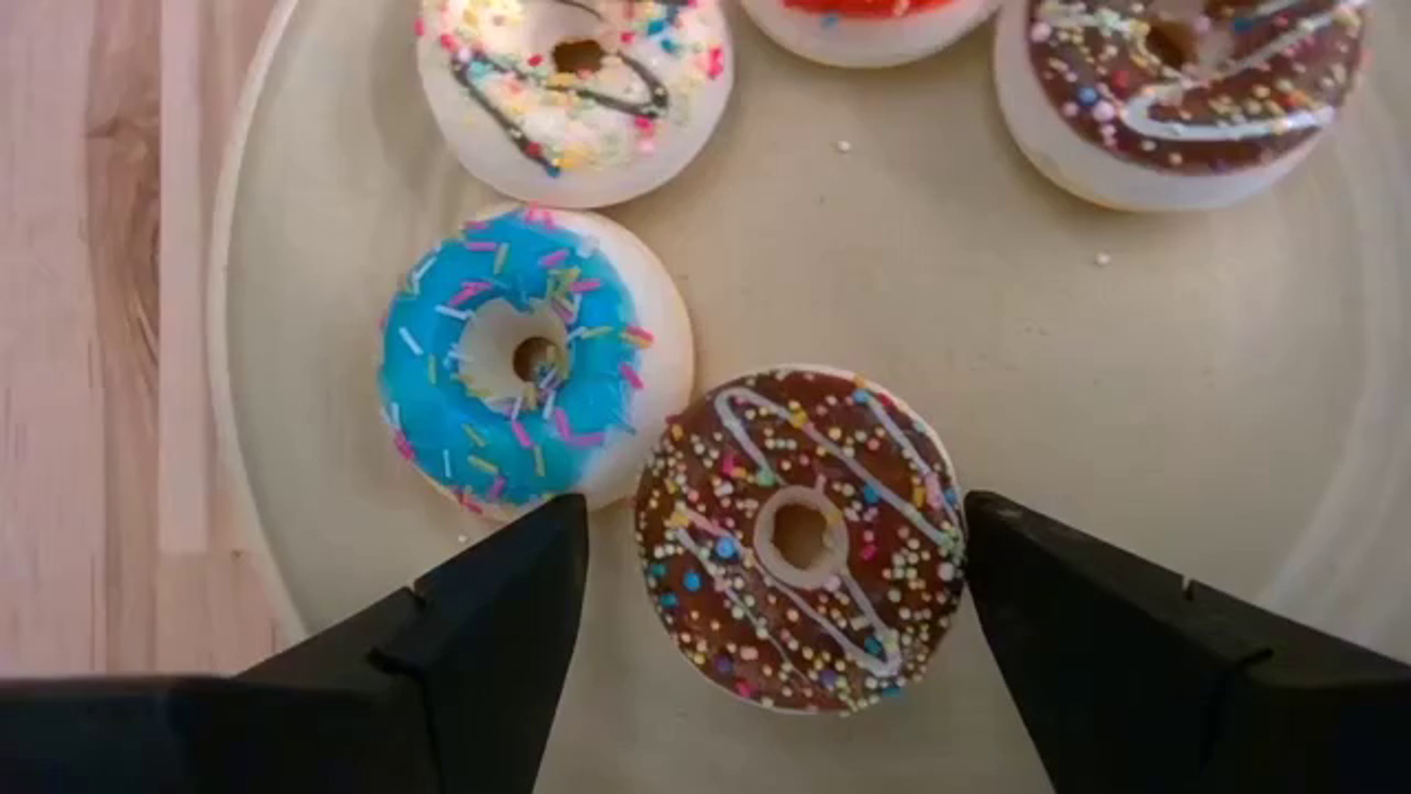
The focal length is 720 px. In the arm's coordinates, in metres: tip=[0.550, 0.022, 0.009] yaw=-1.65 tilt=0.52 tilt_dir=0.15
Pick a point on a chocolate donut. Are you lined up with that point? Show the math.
Chocolate donut: pixel (799, 537)
Going straight down, the gripper lands at: (784, 521)
Gap right in the picture ~ 0.002 m
Gap up in the picture ~ -0.002 m
Picture right, in the arm's axes = (cos(yaw), sin(yaw)) = (cos(-1.65), sin(-1.65)) = (-0.079, -0.997)
Picture up, in the arm's axes = (-sin(yaw), cos(yaw)) = (0.997, -0.079)
Move = gap right * picture right + gap up * picture up = 0.002 * (-0.079, -0.997) + (-0.002) * (0.997, -0.079) = (-0.002, -0.002) m
Target = tip + move = (0.550, 0.022) + (-0.002, -0.002) = (0.548, 0.020) m
Length of the move = sqrt((-0.002)**2 + (-0.002)**2) = 0.003 m
Lined up (within 0.02 m)? 0.003 < 0.02, so yes
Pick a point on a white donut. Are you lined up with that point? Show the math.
White donut: pixel (578, 87)
Going straight down, the gripper lands at: (784, 521)
Gap right in the picture ~ -0.031 m
Gap up in the picture ~ 0.066 m
Picture right, in the arm's axes = (cos(yaw), sin(yaw)) = (cos(-1.65), sin(-1.65)) = (-0.079, -0.997)
Picture up, in the arm's axes = (-sin(yaw), cos(yaw)) = (0.997, -0.079)
Move = gap right * picture right + gap up * picture up = -0.031 * (-0.079, -0.997) + 0.066 * (0.997, -0.079) = (0.068, 0.026) m
Target = tip + move = (0.550, 0.022) + (0.068, 0.026) = (0.618, 0.048) m
Length of the move = sqrt(0.068**2 + 0.026**2) = 0.073 m
Lined up (within 0.02 m)? 0.073 >= 0.02, so no
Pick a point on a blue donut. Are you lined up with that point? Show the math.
Blue donut: pixel (532, 358)
Going straight down, the gripper lands at: (784, 521)
Gap right in the picture ~ -0.039 m
Gap up in the picture ~ 0.025 m
Picture right, in the arm's axes = (cos(yaw), sin(yaw)) = (cos(-1.65), sin(-1.65)) = (-0.079, -0.997)
Picture up, in the arm's axes = (-sin(yaw), cos(yaw)) = (0.997, -0.079)
Move = gap right * picture right + gap up * picture up = -0.039 * (-0.079, -0.997) + 0.025 * (0.997, -0.079) = (0.028, 0.037) m
Target = tip + move = (0.550, 0.022) + (0.028, 0.037) = (0.578, 0.059) m
Length of the move = sqrt(0.028**2 + 0.037**2) = 0.046 m
Lined up (within 0.02 m)? 0.046 >= 0.02, so no
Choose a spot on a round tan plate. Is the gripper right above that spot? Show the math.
Round tan plate: pixel (1235, 398)
Going straight down, the gripper lands at: (784, 521)
Gap right in the picture ~ 0.069 m
Gap up in the picture ~ 0.018 m
Picture right, in the arm's axes = (cos(yaw), sin(yaw)) = (cos(-1.65), sin(-1.65)) = (-0.079, -0.997)
Picture up, in the arm's axes = (-sin(yaw), cos(yaw)) = (0.997, -0.079)
Move = gap right * picture right + gap up * picture up = 0.069 * (-0.079, -0.997) + 0.018 * (0.997, -0.079) = (0.012, -0.070) m
Target = tip + move = (0.550, 0.022) + (0.012, -0.070) = (0.562, -0.048) m
Length of the move = sqrt(0.012**2 + (-0.070)**2) = 0.071 m
Lined up (within 0.02 m)? 0.071 >= 0.02, so no
